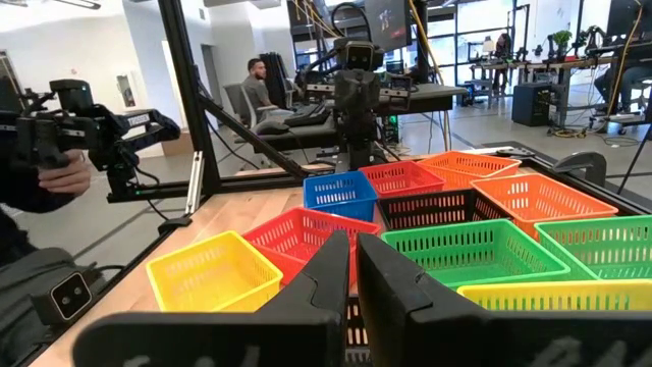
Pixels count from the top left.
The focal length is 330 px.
To point straight at the green basket located at 481,253, the robot's hand shifts in its camera picture down.
To point straight at the yellow basket located at 216,275, the robot's hand shifts in its camera picture down.
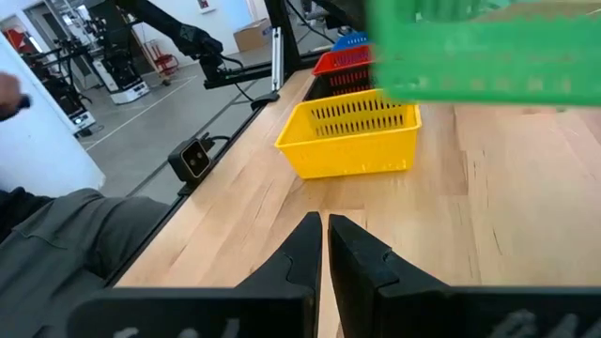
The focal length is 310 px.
To point straight at the black basket located at 351,80, the robot's hand shifts in its camera picture up.
To point straight at the green basket located at 460,52, the robot's hand shifts in its camera picture up.
